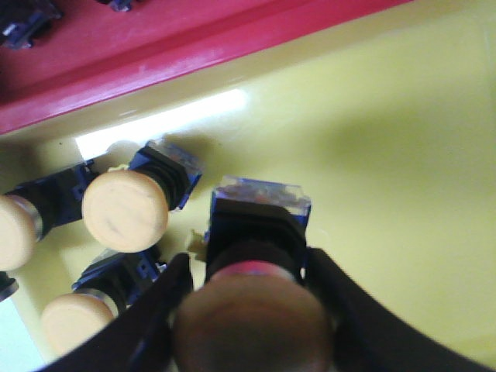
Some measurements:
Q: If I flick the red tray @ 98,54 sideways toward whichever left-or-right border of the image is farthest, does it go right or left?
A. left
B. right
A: B
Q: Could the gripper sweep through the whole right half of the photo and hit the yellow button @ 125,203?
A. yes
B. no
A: B
